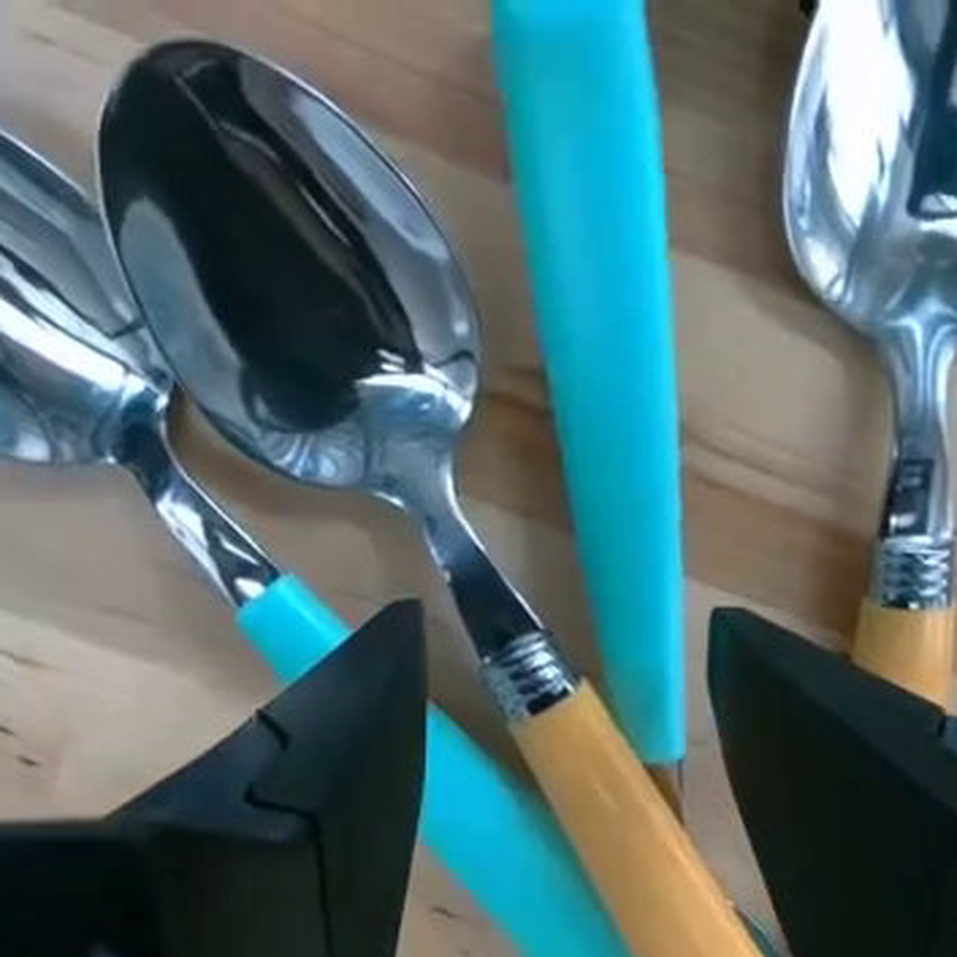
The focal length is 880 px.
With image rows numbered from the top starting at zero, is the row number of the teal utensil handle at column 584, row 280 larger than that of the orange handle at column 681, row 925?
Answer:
No
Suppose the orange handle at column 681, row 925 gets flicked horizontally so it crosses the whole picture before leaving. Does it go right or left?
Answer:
Left
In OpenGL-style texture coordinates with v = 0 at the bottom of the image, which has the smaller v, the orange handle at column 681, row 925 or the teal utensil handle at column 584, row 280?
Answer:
The orange handle
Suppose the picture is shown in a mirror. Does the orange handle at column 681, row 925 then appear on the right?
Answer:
No
